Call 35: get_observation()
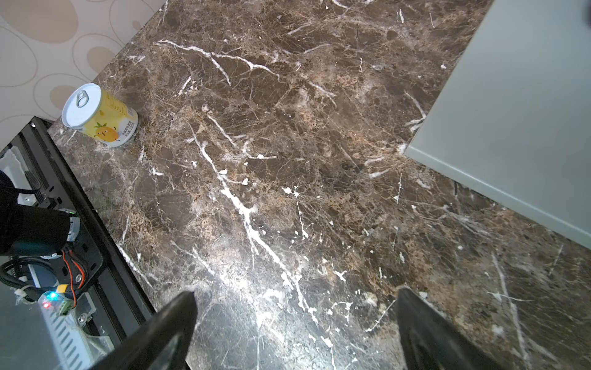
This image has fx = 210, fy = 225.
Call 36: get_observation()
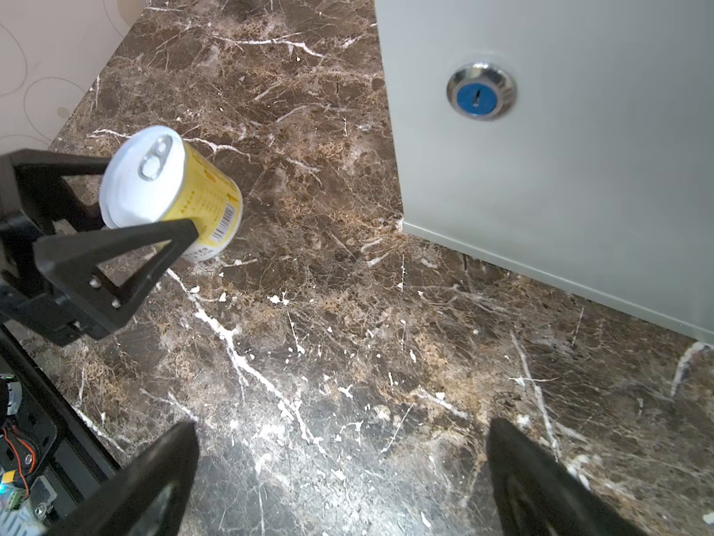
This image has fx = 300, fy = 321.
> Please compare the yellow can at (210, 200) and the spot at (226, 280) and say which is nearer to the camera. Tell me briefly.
The yellow can at (210, 200) sits closer.
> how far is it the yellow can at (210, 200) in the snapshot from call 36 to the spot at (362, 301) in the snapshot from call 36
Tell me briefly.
That's roughly 0.155 m.
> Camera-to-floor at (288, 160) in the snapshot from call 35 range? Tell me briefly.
Depth: 0.281 m.
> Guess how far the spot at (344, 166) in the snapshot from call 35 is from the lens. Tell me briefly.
About 0.261 m from the camera.
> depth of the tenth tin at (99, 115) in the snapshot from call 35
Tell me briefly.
Looks like 0.317 m.
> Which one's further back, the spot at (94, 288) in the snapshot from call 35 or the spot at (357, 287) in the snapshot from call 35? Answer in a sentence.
The spot at (94, 288) in the snapshot from call 35 is further away.
